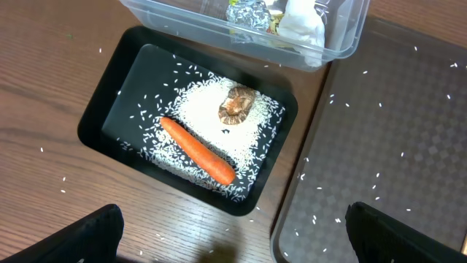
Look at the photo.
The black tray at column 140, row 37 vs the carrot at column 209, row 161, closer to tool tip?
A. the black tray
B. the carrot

B. the carrot

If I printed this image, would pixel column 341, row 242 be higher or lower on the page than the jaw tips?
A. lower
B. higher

A. lower

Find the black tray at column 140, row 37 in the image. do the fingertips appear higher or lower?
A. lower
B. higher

A. lower

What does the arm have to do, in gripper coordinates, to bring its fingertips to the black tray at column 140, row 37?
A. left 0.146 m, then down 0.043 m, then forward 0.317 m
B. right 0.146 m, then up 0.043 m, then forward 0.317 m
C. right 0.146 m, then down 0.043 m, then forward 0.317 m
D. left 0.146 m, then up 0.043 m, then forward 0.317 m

D. left 0.146 m, then up 0.043 m, then forward 0.317 m

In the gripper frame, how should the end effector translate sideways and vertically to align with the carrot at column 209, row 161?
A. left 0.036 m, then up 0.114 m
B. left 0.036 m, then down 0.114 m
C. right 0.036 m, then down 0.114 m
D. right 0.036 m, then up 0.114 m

B. left 0.036 m, then down 0.114 m

